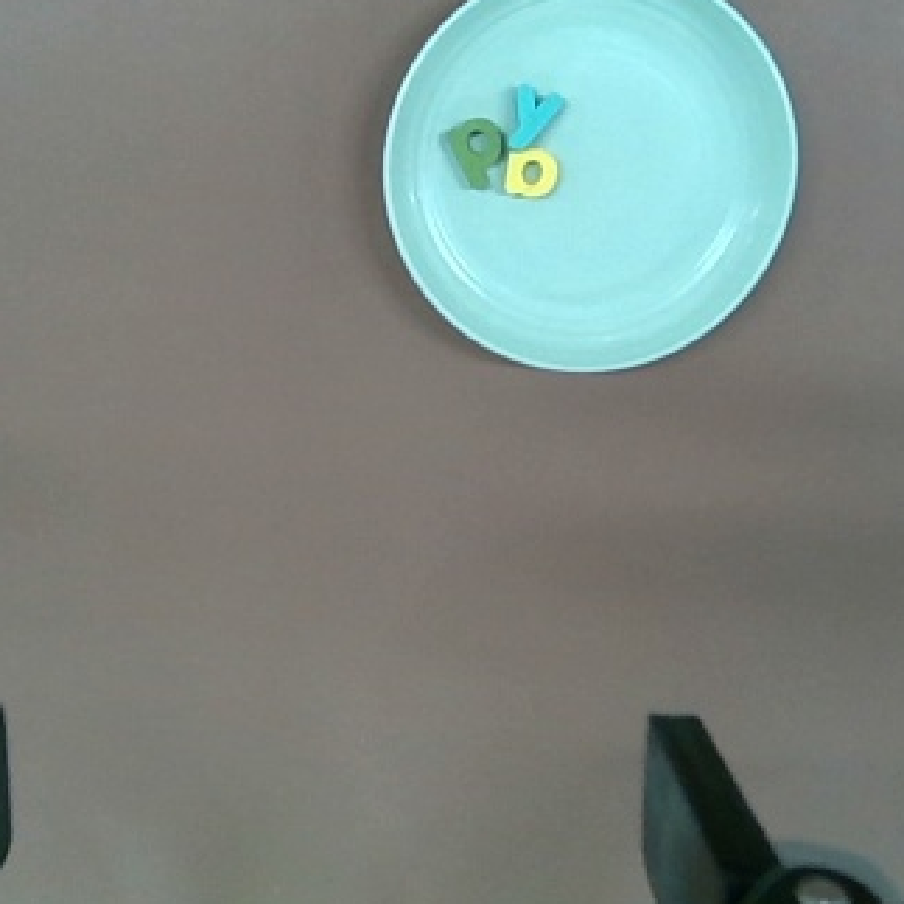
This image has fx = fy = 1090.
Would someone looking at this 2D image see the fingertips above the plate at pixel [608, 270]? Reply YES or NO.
NO
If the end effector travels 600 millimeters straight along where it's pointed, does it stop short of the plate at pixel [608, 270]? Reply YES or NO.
NO
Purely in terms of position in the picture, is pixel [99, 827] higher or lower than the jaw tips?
Lower
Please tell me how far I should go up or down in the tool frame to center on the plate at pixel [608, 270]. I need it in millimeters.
Up 51 millimeters
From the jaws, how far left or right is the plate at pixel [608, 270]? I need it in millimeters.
Right 117 millimeters
